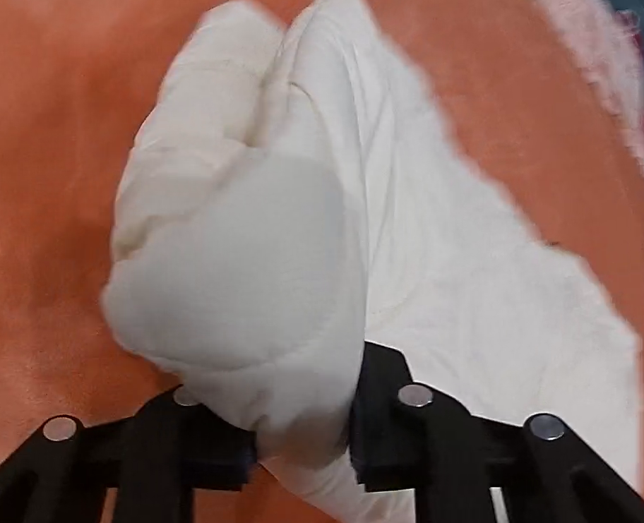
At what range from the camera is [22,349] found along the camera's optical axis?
0.147 m

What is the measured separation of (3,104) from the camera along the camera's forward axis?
16.0 centimetres

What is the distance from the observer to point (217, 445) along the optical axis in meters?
0.074

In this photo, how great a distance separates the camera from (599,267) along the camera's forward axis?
58.6 cm

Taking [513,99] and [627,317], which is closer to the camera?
[513,99]

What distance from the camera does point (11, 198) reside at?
156 mm

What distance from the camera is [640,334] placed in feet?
2.211

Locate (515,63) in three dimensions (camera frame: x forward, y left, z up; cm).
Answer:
(64.1, -33.9, 32.9)

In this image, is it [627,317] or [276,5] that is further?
[627,317]

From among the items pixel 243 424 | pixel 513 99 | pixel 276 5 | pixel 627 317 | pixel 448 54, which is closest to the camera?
pixel 243 424

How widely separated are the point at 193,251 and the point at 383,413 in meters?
0.048

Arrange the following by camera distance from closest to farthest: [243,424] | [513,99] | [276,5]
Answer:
[243,424] < [276,5] < [513,99]

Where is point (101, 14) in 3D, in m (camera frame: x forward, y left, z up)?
(0.204, 0.132, 0.144)

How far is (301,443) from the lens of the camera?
0.290 feet

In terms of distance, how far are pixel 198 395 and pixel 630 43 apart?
180.3 centimetres

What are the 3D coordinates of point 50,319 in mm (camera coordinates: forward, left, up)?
(158, 113, -28)

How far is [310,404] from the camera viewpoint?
8.1cm

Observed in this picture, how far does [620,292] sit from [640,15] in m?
1.502

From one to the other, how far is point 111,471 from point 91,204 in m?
0.146

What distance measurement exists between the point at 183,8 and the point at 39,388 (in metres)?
0.246

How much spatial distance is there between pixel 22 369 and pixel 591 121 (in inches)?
46.67

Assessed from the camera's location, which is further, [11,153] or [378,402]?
[11,153]

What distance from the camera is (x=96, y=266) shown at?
176 mm
